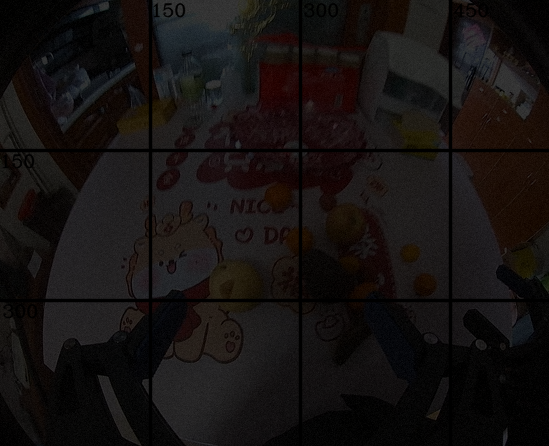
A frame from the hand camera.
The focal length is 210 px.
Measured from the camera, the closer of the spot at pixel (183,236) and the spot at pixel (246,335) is the spot at pixel (246,335).
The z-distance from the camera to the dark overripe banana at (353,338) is twenty-three centimetres.
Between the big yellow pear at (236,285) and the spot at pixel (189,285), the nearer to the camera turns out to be the big yellow pear at (236,285).
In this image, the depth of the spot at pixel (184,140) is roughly forty-six centimetres.
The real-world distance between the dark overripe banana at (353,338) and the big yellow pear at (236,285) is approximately sixteen centimetres.
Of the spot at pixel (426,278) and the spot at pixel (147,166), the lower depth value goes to the spot at pixel (426,278).
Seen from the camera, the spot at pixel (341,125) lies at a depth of forty-two centimetres.
